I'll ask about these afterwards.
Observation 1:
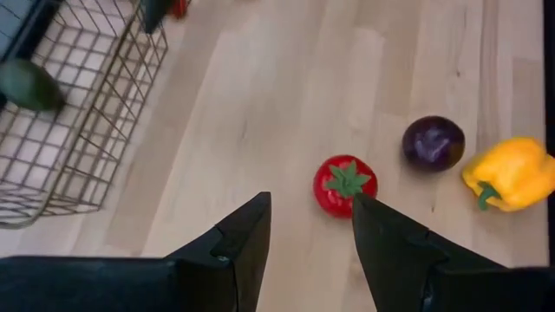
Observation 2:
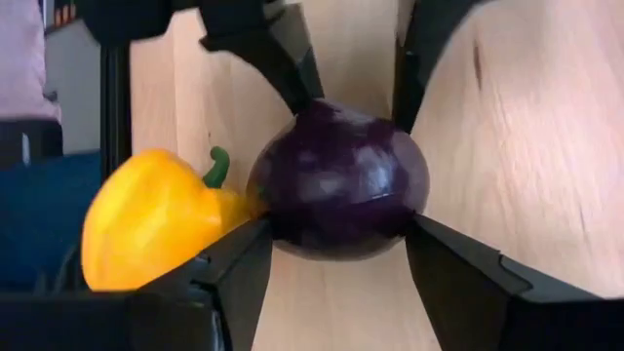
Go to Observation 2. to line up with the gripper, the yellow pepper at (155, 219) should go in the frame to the right.
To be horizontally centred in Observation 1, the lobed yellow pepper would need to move left.
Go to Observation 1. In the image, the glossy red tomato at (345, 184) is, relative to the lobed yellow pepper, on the left.
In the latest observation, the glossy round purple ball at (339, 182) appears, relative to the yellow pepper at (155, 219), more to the right.
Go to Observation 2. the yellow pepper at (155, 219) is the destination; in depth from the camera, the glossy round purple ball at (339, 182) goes farther
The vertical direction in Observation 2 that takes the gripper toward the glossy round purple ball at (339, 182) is up.
